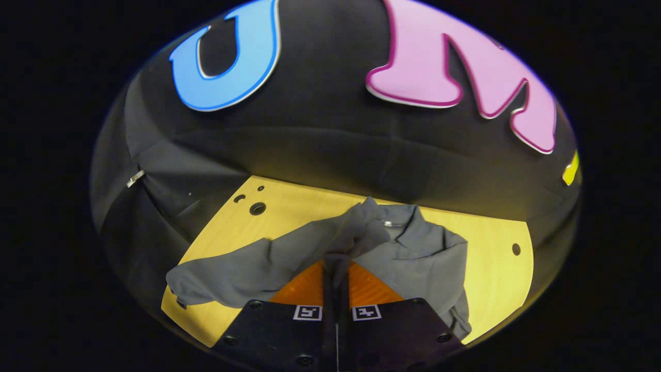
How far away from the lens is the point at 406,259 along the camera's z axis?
29.9cm

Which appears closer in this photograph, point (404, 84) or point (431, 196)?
point (404, 84)

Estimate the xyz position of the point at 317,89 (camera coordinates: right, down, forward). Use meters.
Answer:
(-0.018, -0.147, 0.174)

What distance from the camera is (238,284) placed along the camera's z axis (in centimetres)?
26.9

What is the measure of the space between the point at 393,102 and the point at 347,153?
0.139 meters

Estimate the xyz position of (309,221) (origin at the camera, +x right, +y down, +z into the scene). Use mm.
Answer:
(-56, 90, 411)

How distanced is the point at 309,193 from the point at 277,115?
292 mm

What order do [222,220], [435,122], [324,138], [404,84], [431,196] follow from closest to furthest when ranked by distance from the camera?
[404,84], [435,122], [324,138], [431,196], [222,220]

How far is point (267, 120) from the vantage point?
0.799 ft

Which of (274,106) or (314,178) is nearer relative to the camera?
(274,106)

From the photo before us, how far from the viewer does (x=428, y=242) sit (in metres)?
0.322

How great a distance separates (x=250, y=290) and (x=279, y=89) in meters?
0.426

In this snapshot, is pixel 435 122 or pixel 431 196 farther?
pixel 431 196

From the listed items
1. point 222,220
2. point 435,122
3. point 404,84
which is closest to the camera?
point 404,84

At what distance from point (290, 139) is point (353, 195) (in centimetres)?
25.5

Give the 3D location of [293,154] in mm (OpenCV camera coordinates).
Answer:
(-79, -84, 329)

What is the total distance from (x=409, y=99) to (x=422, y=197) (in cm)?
28.0

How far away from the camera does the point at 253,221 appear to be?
0.415 m

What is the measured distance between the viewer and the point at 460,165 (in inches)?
8.69

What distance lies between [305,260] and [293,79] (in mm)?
370

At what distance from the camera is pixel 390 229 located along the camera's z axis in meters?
0.366

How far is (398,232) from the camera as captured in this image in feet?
1.175

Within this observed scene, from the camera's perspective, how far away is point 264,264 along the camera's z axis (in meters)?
0.318
